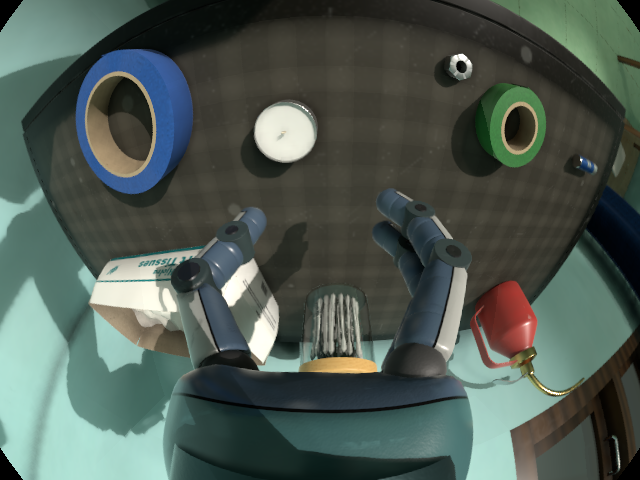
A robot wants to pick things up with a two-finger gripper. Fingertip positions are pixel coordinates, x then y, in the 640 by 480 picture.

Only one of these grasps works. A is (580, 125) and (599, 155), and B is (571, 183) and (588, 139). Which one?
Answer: B

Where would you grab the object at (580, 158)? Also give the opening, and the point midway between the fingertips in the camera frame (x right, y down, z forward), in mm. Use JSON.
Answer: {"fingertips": [[577, 177], [587, 149]], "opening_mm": 36, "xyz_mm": [282, -82, 118]}

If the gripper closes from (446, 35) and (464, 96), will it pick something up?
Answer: Yes

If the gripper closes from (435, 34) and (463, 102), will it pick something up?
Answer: Yes

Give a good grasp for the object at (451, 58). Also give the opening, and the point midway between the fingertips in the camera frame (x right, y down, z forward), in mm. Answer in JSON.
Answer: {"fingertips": [[451, 37], [458, 94]], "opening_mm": 40, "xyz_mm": [88, -112, 100]}

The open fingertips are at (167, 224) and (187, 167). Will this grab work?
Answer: No

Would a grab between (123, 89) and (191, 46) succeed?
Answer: No

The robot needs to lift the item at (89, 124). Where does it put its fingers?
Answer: [[140, 147], [156, 193]]

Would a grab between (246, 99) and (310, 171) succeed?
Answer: Yes

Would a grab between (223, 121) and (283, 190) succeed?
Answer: No

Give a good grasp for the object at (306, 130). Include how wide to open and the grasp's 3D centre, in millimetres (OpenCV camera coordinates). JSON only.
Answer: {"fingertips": [[248, 105], [325, 154]], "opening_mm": 61, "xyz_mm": [-21, -71, 134]}

